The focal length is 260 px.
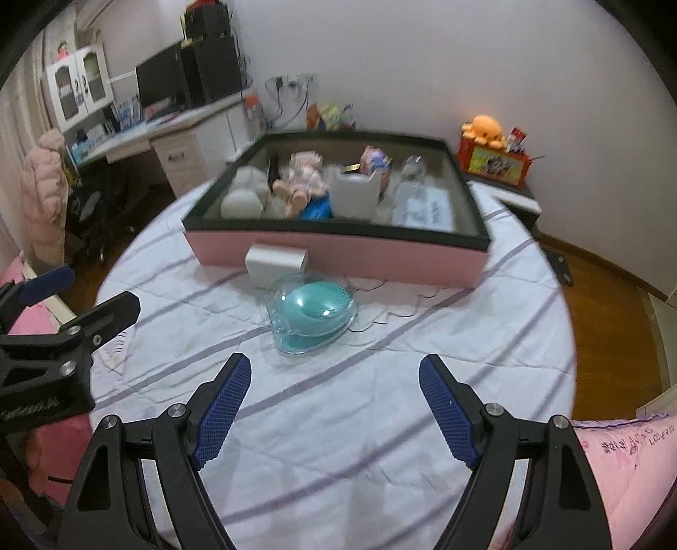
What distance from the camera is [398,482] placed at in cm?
12.6

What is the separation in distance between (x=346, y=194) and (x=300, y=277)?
0.10 m

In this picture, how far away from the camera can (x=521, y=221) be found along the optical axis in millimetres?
886

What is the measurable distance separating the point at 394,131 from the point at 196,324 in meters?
1.29

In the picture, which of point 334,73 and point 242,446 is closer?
point 242,446

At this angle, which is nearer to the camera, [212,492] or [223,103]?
[212,492]

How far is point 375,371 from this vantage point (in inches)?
6.94

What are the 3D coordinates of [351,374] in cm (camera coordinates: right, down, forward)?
(1.3, 5.9, 17.7)

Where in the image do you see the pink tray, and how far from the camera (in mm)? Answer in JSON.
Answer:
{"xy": [339, 254], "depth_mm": 212}

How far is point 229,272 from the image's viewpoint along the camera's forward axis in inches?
9.53

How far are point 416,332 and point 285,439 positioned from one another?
123 mm

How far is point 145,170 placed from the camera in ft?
5.75

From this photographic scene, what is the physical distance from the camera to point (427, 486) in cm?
12.2

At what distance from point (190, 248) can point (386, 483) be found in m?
0.29

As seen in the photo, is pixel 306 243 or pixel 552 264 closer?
pixel 306 243

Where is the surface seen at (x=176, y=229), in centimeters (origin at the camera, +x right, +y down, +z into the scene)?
(-20.6, -7.9, 29.3)

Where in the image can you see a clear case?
[311,315]

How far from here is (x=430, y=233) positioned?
0.599ft

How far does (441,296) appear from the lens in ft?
0.69

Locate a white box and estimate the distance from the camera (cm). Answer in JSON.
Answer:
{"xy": [275, 260], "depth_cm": 20.1}
